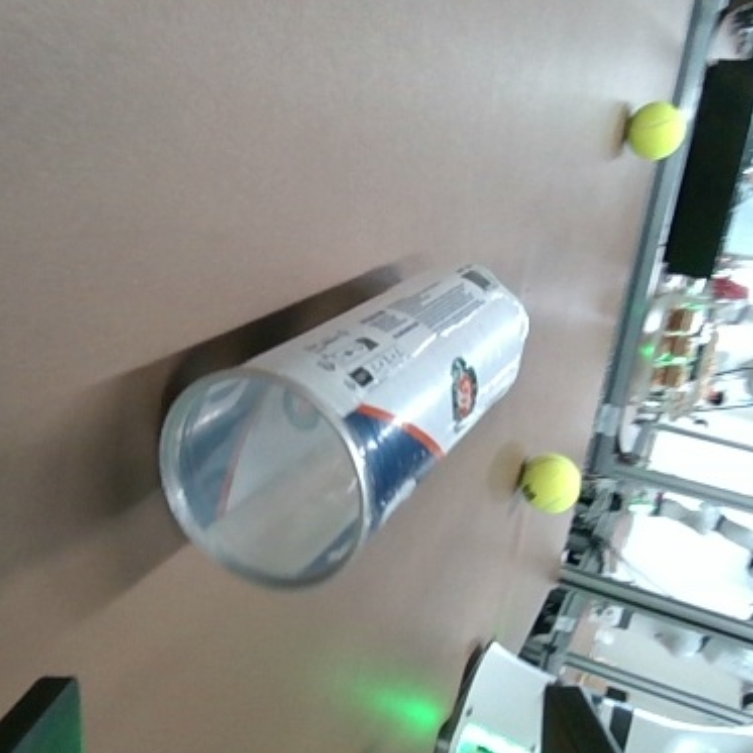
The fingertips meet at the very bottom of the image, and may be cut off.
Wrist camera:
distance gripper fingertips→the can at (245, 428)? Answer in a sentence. The can is 117 millimeters away.
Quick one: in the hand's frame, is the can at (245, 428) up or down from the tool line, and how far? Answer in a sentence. You'd move 55 millimeters up.
